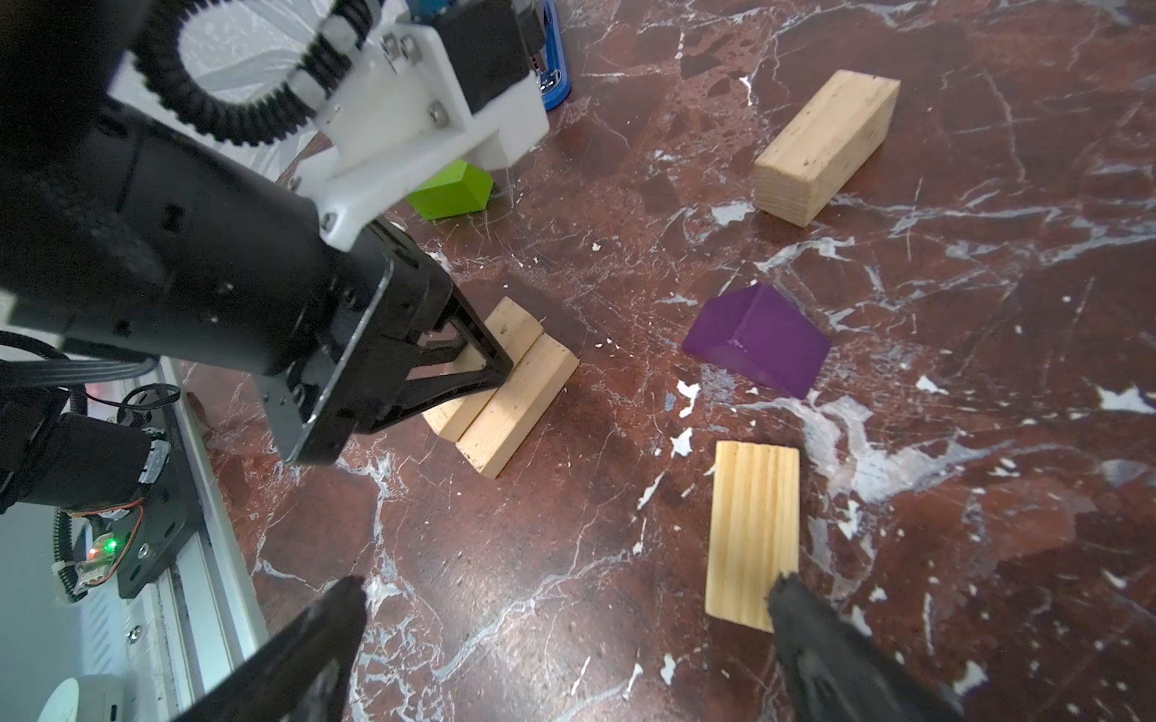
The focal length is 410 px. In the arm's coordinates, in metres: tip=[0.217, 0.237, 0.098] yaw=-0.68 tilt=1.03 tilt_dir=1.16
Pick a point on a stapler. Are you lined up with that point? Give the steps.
Stapler: at (554, 76)
Spot straight below the gripper: (649, 599)
Error right in the picture ≈ -0.034 m
Error up in the picture ≈ 0.353 m
Picture right, in the arm's axes = (cos(yaw), sin(yaw)) = (cos(-0.68), sin(-0.68)) = (0.778, -0.629)
Picture up, in the arm's axes = (-sin(yaw), cos(yaw)) = (0.629, 0.778)
Move = error right · picture right + error up · picture up = -0.034 · (0.778, -0.629) + 0.353 · (0.629, 0.778) = (0.196, 0.296) m
Target = tip + move = (0.217, 0.237) + (0.196, 0.296) = (0.413, 0.533) m
Length of the move = √(0.196² + 0.296²) = 0.355 m
Lined up (within 0.02 m)? 0.355 ≥ 0.02, so no
